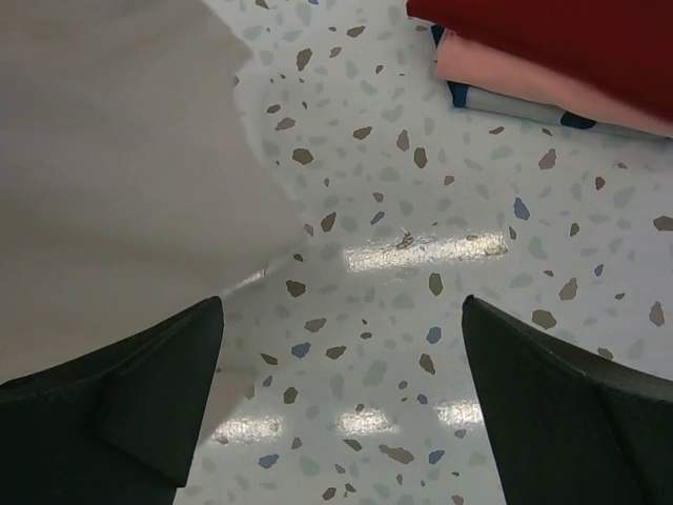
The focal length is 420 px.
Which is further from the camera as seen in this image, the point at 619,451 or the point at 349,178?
the point at 349,178

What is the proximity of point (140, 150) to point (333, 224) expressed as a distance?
21.4 cm

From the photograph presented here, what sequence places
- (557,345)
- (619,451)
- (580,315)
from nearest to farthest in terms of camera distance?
(619,451) < (557,345) < (580,315)

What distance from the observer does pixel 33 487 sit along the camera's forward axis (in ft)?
0.207

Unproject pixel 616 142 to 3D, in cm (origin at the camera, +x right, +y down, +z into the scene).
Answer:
(24.8, -10.6, 37.3)

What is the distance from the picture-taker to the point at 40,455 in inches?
2.41

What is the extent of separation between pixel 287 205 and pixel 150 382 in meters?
0.312

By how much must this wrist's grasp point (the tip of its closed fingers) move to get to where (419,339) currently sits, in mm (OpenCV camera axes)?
(67, 54, 220)

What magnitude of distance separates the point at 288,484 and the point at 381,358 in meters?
0.139

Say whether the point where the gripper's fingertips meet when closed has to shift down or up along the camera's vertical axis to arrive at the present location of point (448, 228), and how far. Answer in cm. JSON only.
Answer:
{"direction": "up", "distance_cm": 4.6}

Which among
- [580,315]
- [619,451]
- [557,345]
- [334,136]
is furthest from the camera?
[334,136]

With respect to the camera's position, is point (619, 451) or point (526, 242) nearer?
point (619, 451)

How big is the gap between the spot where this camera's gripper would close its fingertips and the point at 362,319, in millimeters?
230

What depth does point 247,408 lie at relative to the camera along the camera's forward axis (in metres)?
0.377

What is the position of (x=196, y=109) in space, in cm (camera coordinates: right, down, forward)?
(-15.2, -15.2, 41.9)

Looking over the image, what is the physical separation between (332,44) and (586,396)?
419 mm

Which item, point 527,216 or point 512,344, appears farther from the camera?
point 527,216

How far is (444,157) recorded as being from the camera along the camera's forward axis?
0.387m

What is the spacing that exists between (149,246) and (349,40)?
0.284m

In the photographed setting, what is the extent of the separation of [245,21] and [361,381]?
1.243 feet

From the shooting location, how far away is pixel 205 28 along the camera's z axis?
0.429 meters

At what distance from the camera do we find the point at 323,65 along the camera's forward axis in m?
0.411

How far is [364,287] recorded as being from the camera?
38.0 cm

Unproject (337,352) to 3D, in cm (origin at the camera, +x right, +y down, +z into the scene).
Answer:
(-0.7, 8.5, 37.5)

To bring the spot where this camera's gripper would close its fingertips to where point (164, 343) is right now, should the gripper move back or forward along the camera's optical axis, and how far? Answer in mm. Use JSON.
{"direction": "back", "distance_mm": 47}

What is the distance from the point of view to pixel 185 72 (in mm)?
425

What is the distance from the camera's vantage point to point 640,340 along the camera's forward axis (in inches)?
13.79
